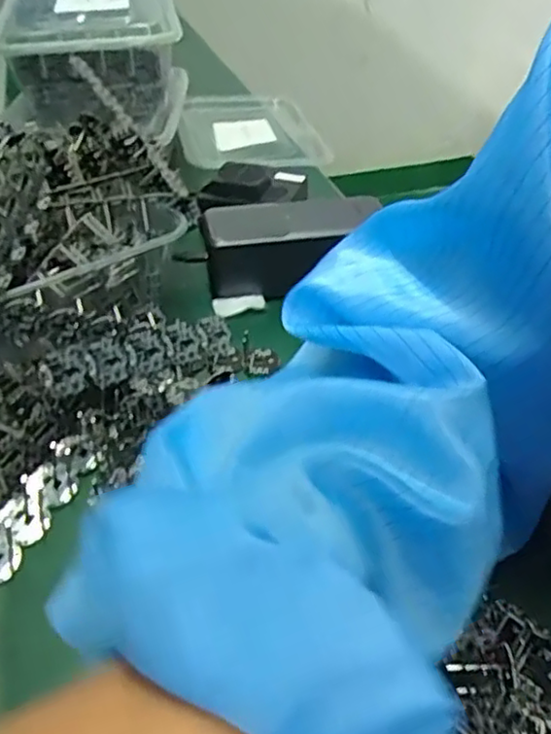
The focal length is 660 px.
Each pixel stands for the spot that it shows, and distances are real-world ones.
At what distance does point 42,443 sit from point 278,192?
288 millimetres

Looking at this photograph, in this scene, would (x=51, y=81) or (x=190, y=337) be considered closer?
(x=190, y=337)

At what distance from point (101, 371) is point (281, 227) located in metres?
0.170

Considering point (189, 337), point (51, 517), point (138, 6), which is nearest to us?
point (51, 517)

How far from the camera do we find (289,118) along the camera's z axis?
32.11 inches

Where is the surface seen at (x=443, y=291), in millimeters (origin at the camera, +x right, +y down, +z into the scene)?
(65, -29, 253)

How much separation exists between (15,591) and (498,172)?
0.260m

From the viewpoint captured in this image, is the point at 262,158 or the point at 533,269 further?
the point at 262,158

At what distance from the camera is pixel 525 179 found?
0.209m

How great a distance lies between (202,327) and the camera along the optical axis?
15.40 inches

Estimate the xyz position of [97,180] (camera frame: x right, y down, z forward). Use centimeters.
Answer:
(-11.5, -12.1, 43.6)

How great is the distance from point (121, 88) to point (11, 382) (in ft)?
0.965

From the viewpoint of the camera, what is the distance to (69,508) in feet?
1.081

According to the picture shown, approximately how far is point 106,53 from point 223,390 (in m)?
0.375

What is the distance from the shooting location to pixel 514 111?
0.699 ft

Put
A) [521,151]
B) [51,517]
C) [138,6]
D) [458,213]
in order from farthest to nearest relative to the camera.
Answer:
1. [138,6]
2. [51,517]
3. [458,213]
4. [521,151]

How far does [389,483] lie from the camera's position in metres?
0.195

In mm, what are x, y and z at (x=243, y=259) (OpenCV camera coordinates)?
(-21, -73, 451)

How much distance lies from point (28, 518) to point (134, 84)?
0.388 meters

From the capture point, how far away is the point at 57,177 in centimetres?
44.4

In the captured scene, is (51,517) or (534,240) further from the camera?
(51,517)

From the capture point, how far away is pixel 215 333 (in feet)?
1.297

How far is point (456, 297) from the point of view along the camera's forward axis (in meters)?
0.248
